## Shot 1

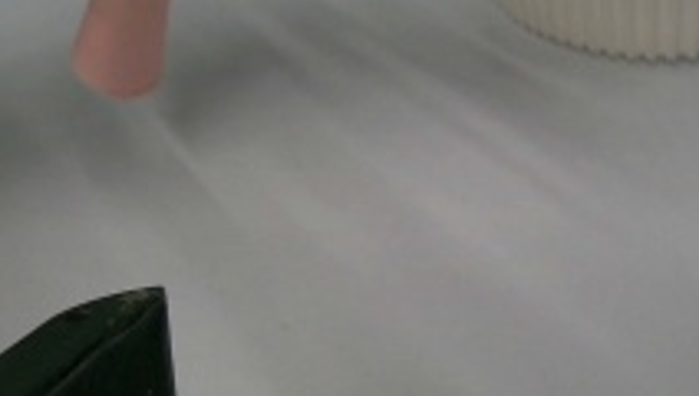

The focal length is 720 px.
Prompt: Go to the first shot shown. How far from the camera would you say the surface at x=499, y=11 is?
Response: It's about 30.7 centimeters away.

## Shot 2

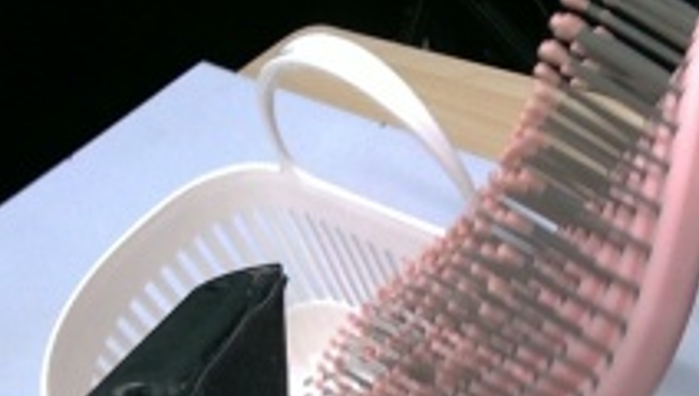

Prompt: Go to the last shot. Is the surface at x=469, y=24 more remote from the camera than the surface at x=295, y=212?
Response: yep

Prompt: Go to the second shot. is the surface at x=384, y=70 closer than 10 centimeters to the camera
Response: nope

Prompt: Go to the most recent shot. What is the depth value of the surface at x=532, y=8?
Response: Somewhere near 132.0 centimeters.

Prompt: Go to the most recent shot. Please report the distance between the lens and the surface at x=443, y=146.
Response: 17.4 centimeters from the camera.

